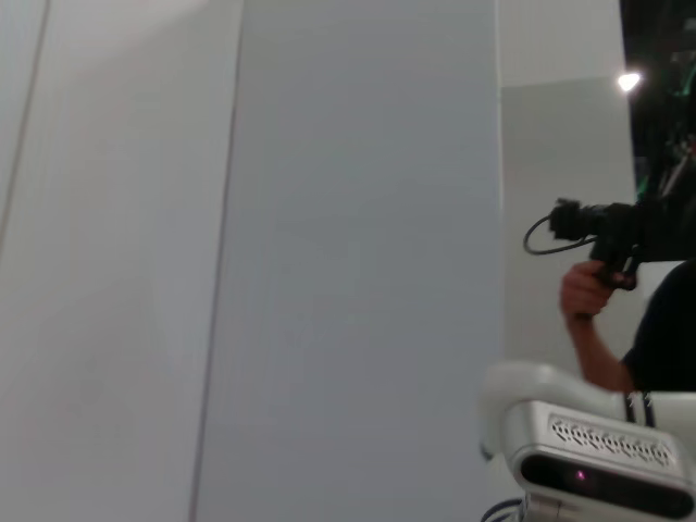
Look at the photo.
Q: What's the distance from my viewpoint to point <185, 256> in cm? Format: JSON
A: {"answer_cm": 81.1}
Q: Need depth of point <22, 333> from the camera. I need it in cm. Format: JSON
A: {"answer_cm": 56.2}
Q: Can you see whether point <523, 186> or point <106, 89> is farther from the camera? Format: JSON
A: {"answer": "point <523, 186>"}
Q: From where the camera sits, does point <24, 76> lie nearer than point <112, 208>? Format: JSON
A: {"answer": true}
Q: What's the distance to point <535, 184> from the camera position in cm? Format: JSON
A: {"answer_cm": 169.3}
